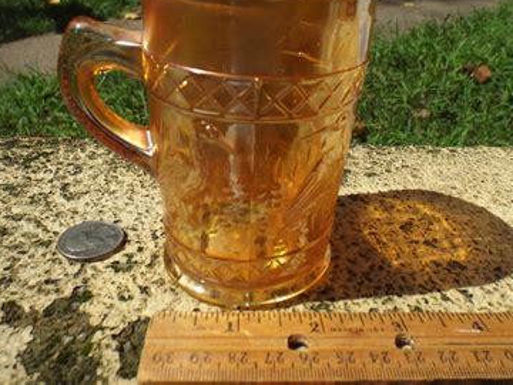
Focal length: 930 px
- What's the distance from my viewpoint to the silver coin in centimetres?
- The silver coin sits about 33.6 cm away.
- How far into the scene is the marigold carnival glass mug, counting from the camera in centimetres?
- It's roughly 26.9 cm from the lens.
- camera to the surface at (x=469, y=211) distance pls
[centimetres]
- 37.1 cm from the camera.
